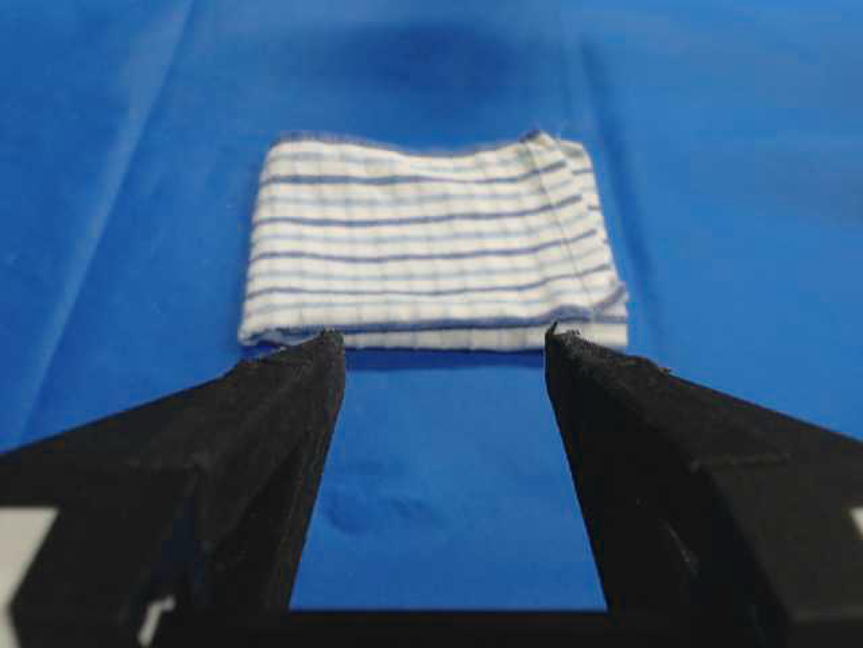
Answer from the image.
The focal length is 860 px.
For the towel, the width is 18.3 cm.
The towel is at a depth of 44.5 cm.
